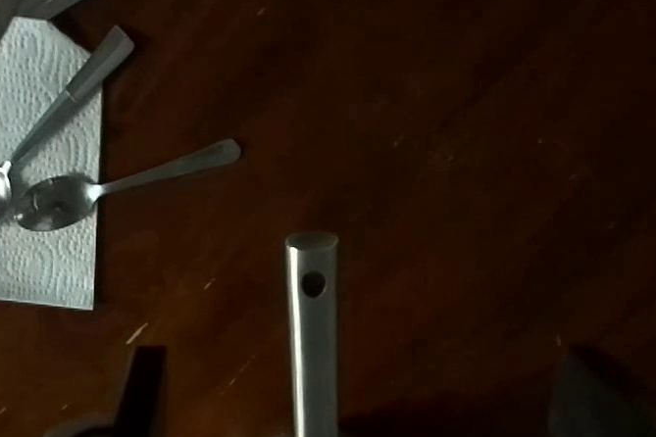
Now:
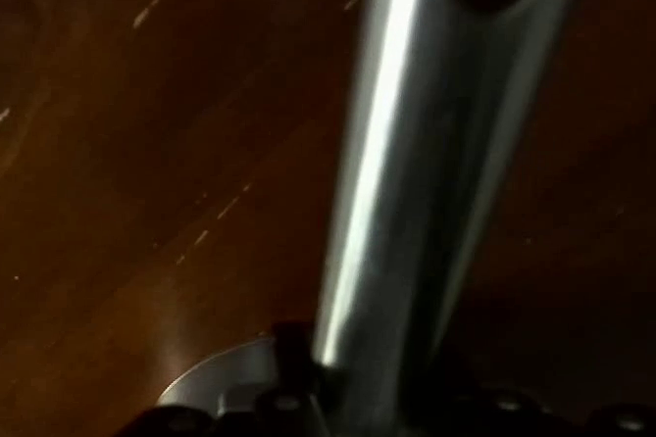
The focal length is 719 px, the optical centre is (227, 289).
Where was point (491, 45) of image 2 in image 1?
[314, 304]
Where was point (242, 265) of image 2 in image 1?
[252, 396]
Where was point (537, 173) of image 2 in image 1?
[385, 350]
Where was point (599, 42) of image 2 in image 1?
[399, 294]
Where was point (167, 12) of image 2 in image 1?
[218, 283]
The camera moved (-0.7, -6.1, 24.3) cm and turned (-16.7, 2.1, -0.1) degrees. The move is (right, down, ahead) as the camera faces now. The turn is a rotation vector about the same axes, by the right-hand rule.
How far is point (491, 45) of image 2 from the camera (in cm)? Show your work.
In image 1: (314, 304)
Lens distortion: small
With the camera's turn undone = (314, 304) rotated by (16.7, -2.1, 0.1) degrees = (290, 90)
Disparity in x = 290 − 491 = -201 px
Pixels from centre = 290 − 227 = 63 px
Depth = (focal length × move right − pixels from centre × move ahead) / disparity = (719 × (-0.7) − 63 × 24.3) / (-201) = (-503.3 − 1530.9) / (-201) = -2034.2 / (-201) = 10.1 cm
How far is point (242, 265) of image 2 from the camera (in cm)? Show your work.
In image 1: (252, 396)
Lens distortion: small
With the camera's turn undone = (252, 396) rotated by (16.7, -2.1, 0.1) degrees = (225, 185)
Disparity in y = 185 − 265 = -80 px
Pixels from centre = 185 − 289 = -104 px
Depth = (focal length × move down − pixels from centre × move ahead) / disparity = (719 × (-6.1) − (-104) × 24.3) / (-80) = (-4385.9 − (-2527.2)) / (-80) = -1858.7 / (-80) = 23.2 cm
